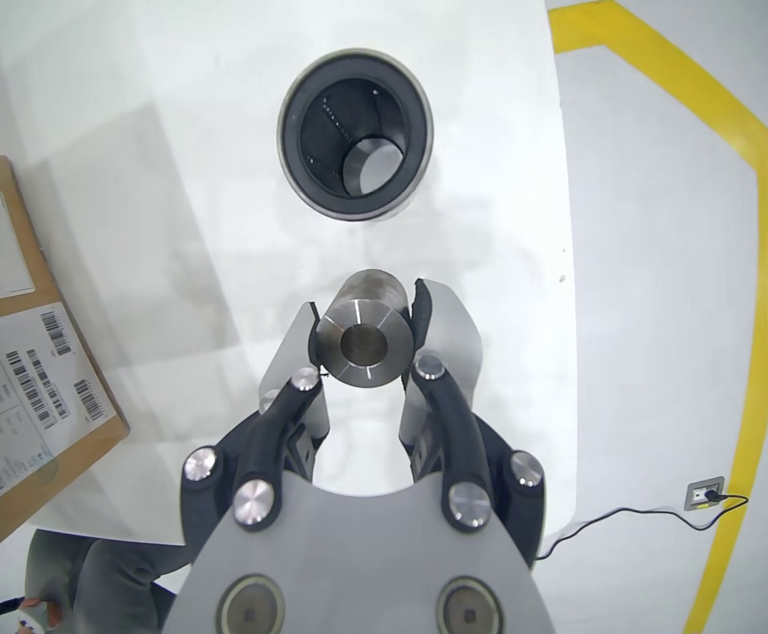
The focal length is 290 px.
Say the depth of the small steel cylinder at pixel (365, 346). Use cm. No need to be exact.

Approximately 11 cm.

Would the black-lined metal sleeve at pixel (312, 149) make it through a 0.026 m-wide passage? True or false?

false

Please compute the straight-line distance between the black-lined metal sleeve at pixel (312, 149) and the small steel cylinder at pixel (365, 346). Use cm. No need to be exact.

That's roughly 8 cm.

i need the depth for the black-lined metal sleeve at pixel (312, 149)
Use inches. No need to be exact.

Maybe 4 in.

